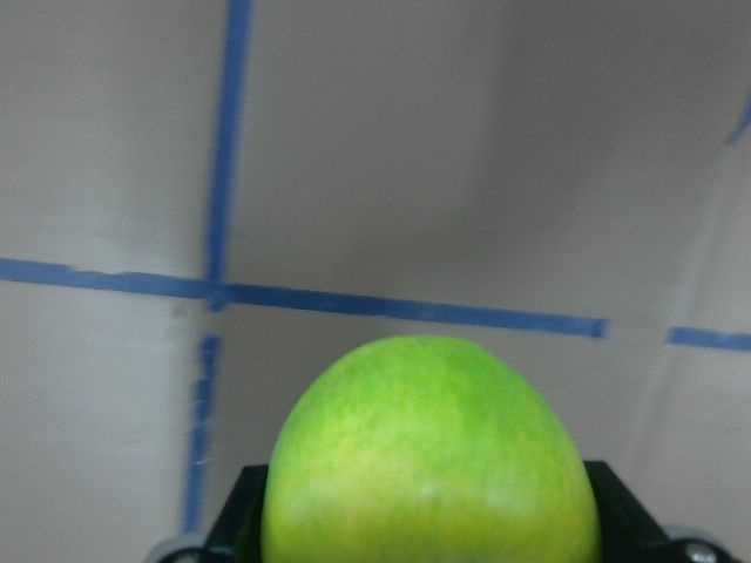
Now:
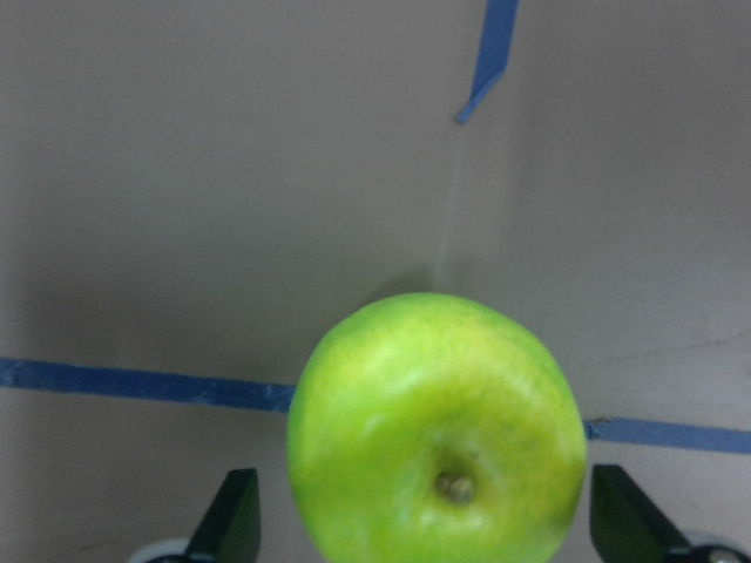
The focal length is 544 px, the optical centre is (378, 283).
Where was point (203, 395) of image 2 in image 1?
[542, 325]
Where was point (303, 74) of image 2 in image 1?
[630, 115]
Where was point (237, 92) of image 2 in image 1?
[588, 128]
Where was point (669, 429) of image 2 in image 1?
out of view
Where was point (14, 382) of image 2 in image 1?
[428, 317]
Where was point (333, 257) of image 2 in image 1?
[634, 233]
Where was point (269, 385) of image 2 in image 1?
[583, 318]
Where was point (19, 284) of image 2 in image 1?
[440, 254]
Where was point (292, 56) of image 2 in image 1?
[625, 104]
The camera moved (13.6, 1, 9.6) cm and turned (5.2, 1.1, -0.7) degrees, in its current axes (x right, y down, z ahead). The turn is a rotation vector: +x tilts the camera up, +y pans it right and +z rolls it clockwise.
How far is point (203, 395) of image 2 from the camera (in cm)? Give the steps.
Match in image 1: (542, 325)
Lens distortion: small
With the camera's turn undone = (542, 325) rotated by (-5.2, -1.1, 0.7) degrees = (532, 377)
Shift in x = 532 - 203 = 329 px
Pixels from centre = 532 - 378 = 154 px
Depth = (focal length × move right - pixels from centre × move ahead) / shift = (544 × 13.6 - 154 × 9.6) / 329 = (7398.4 - 1478.4) / 329 = 5920 / 329 = 18.0 cm
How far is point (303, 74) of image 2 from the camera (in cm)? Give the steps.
Match in image 1: (630, 115)
Lens distortion: small
With the camera's turn undone = (630, 115) rotated by (-5.2, -1.1, 0.7) degrees = (613, 172)
Shift in x = 613 - 303 = 310 px
Pixels from centre = 613 - 378 = 235 px
Depth = (focal length × move right - pixels from centre × move ahead) / shift = (544 × 13.6 - 235 × 9.6) / 310 = (7398.4 - 2256) / 310 = 5142.4 / 310 = 16.6 cm
